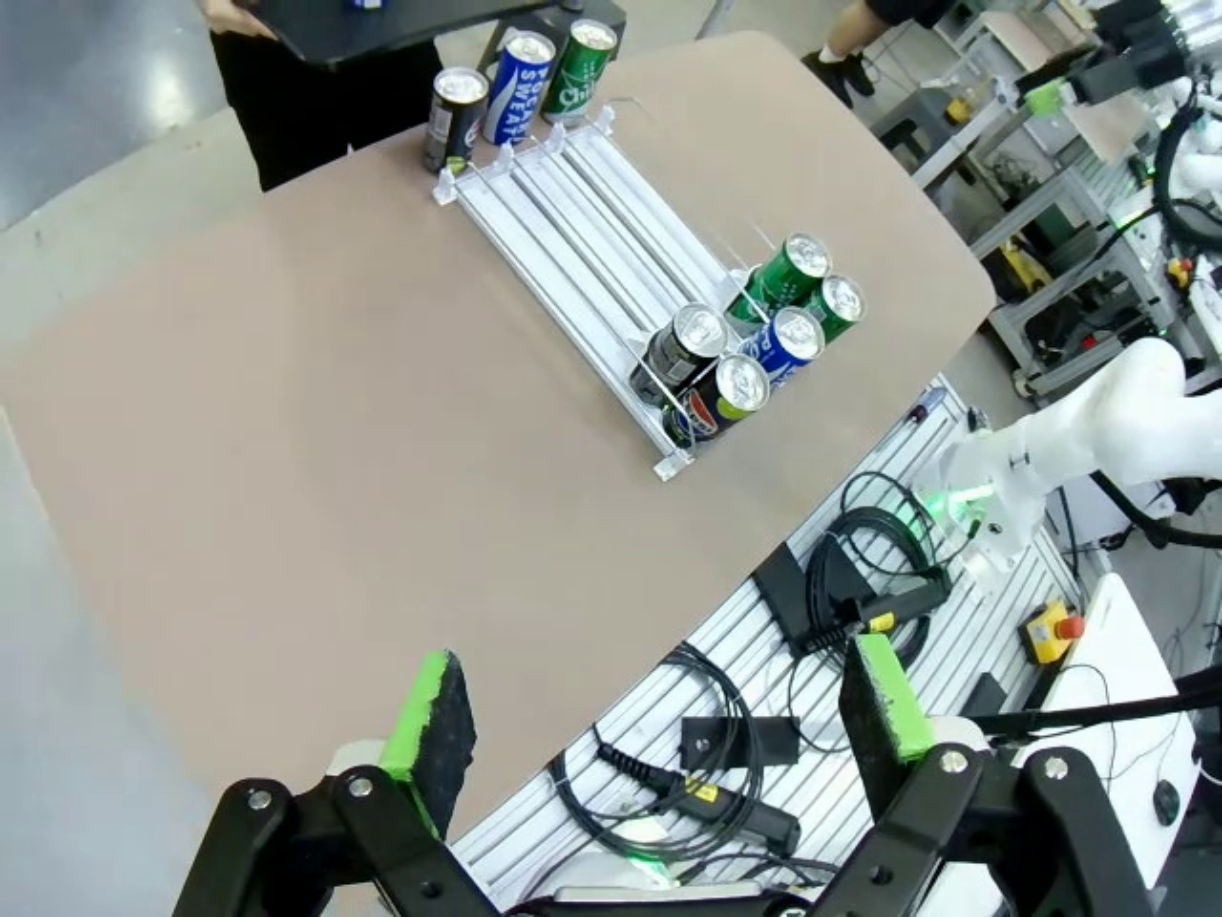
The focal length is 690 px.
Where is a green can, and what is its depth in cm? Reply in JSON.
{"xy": [837, 304], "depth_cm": 61.0}
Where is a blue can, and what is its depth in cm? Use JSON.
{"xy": [787, 342], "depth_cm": 57.6}
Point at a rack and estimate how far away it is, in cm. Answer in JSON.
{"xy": [587, 234], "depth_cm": 70.7}
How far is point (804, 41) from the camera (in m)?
2.598
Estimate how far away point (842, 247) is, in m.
0.852
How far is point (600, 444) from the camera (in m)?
0.646
